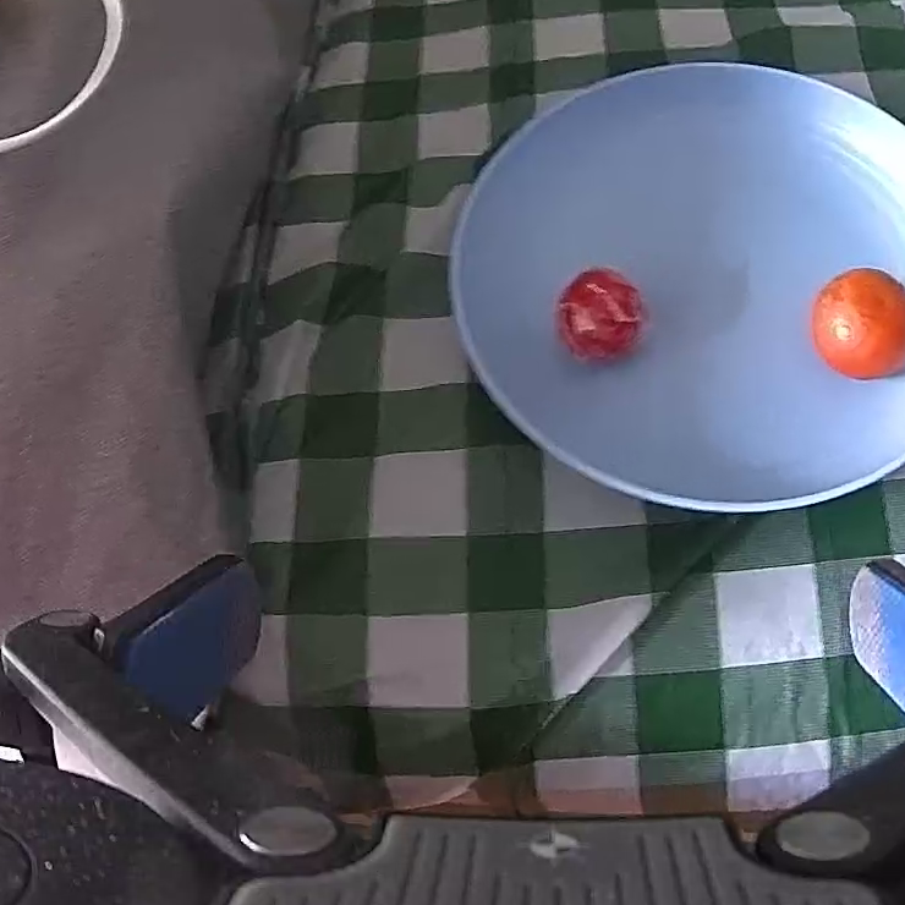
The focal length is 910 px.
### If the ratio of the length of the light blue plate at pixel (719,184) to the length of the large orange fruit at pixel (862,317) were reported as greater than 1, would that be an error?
no

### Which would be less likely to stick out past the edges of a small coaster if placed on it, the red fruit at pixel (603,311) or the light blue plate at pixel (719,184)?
the red fruit

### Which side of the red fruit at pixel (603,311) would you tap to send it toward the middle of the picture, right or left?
right

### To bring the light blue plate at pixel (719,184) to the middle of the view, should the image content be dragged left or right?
left

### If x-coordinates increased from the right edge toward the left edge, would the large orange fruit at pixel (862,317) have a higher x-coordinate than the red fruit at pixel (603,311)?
no

